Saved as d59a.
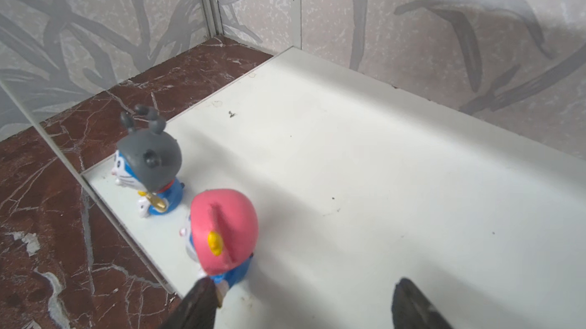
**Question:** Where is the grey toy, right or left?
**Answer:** Left

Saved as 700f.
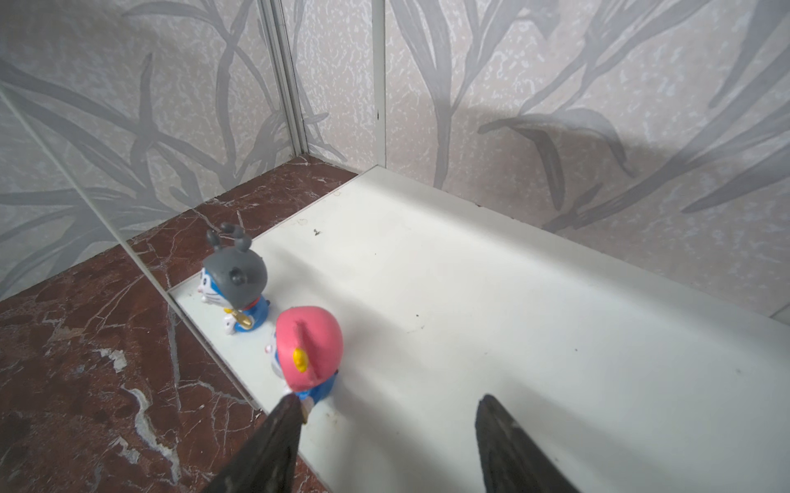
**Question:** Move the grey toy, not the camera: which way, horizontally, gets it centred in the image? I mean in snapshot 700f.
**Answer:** Right

